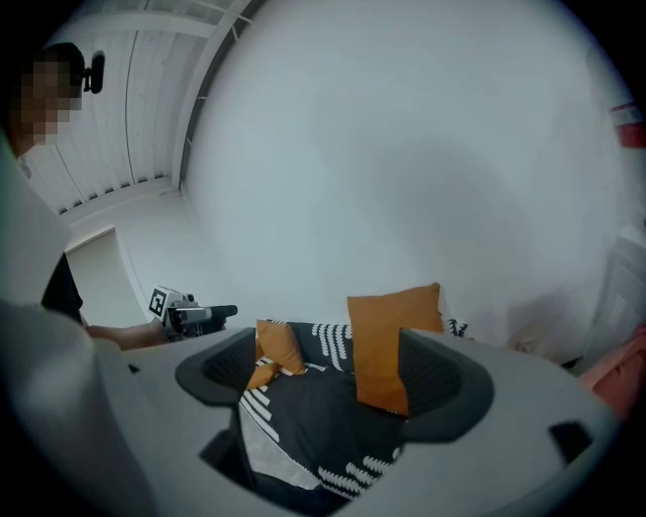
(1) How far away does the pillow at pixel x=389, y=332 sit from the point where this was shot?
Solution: Depth: 46.6cm.
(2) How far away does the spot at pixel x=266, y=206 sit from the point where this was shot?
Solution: Depth: 77.3cm.
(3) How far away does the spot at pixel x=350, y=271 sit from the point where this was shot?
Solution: Depth: 63.2cm.
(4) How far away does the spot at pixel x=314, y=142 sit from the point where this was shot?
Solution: Depth: 50.2cm.
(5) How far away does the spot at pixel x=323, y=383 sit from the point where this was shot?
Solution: Depth: 72.3cm.
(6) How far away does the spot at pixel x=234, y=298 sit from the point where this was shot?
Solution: Depth: 174.1cm.
